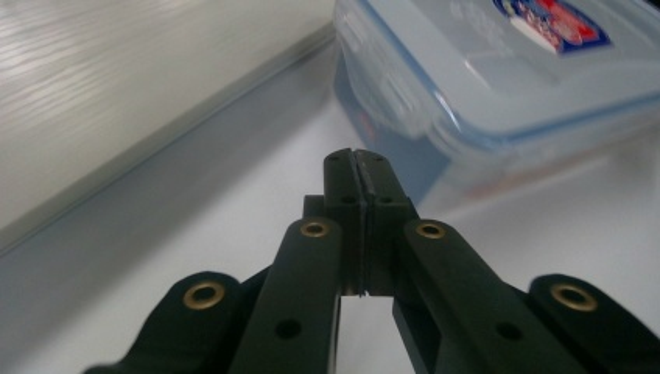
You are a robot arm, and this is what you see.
Q: Determine whether the point at (399, 119) is located at a distance greater than 20cm from the camera.
A: No.
Q: Out of the point at (98, 142) and the point at (558, 236), which is closer in?
A: The point at (98, 142).
Q: For this photo, is the point at (122, 275) or the point at (249, 204) closer to the camera?
A: The point at (122, 275).
